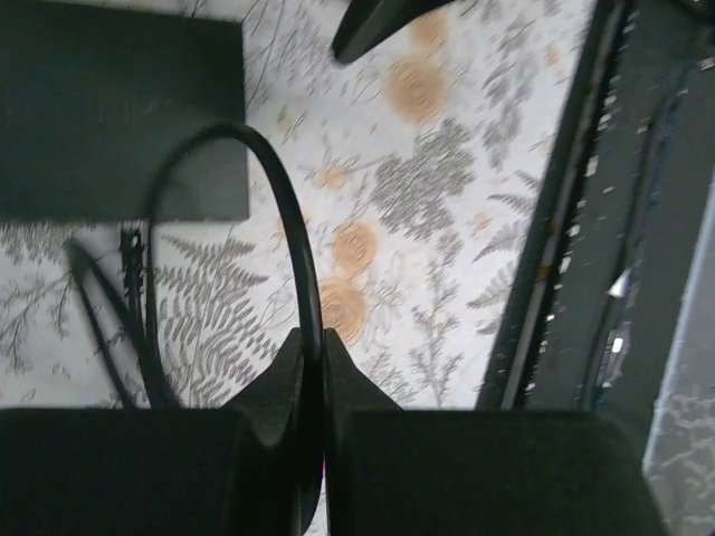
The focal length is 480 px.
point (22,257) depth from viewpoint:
22.1 centimetres
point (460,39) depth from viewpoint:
31.4 centimetres
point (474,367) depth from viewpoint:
32.0 centimetres
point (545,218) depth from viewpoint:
34.2 centimetres
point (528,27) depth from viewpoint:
33.4 centimetres
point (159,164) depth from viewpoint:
22.3 centimetres
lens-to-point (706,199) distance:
39.7 centimetres
